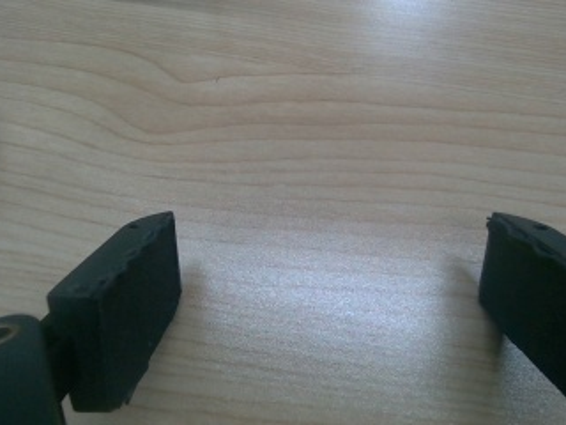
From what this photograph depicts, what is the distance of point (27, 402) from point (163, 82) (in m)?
0.119

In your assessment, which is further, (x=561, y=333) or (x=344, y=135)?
(x=344, y=135)

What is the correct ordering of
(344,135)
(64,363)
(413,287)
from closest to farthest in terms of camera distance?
1. (64,363)
2. (413,287)
3. (344,135)

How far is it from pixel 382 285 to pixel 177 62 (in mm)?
111

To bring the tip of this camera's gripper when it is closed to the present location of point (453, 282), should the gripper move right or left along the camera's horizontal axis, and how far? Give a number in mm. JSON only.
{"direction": "right", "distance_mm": 34}

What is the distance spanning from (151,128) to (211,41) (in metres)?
0.047

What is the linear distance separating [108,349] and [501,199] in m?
0.112

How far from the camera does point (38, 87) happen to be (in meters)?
0.143

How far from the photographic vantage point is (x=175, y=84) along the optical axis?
5.59 inches

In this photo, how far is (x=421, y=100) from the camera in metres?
0.135

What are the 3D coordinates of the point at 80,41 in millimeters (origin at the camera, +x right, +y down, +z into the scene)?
(-80, -68, 155)

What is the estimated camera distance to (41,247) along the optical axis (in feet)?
0.368

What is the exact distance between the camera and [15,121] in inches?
5.33

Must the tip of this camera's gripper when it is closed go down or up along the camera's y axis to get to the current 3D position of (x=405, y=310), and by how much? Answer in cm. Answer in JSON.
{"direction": "down", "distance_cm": 2.0}

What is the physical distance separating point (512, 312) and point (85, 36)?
17.5 cm

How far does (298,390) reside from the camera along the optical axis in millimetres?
92

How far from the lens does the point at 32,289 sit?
0.349ft

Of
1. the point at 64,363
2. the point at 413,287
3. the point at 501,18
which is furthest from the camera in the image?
the point at 501,18

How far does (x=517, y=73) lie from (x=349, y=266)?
0.102 m

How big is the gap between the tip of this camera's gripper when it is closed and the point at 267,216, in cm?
1.8

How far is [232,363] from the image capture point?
3.76 inches

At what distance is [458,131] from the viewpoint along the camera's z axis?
0.419 ft

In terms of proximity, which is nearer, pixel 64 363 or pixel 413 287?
pixel 64 363

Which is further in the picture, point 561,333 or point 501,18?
point 501,18

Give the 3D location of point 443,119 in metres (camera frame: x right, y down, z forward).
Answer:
(0.055, -0.032, 0.130)

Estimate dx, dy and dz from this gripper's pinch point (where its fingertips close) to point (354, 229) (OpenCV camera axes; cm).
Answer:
(0.8, -0.1, 0.0)

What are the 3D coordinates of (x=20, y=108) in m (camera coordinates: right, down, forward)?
(-0.093, -0.037, 0.138)
